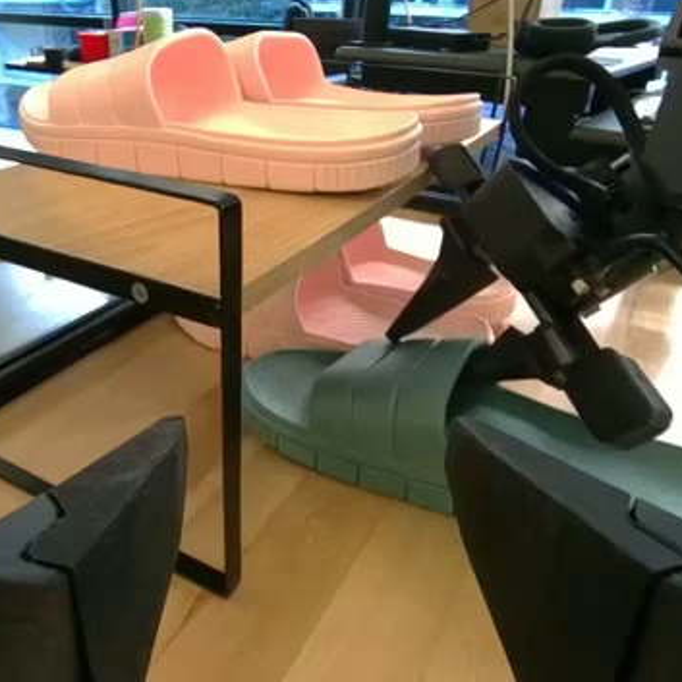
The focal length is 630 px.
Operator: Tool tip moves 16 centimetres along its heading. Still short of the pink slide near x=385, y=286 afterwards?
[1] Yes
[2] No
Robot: [1]
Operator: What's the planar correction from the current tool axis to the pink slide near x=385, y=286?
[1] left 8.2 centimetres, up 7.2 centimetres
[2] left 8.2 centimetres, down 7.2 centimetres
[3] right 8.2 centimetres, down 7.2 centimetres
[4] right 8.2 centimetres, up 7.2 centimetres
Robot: [3]
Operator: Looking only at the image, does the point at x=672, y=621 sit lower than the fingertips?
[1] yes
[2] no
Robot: [1]
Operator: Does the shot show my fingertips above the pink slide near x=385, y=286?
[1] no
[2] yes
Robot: [1]
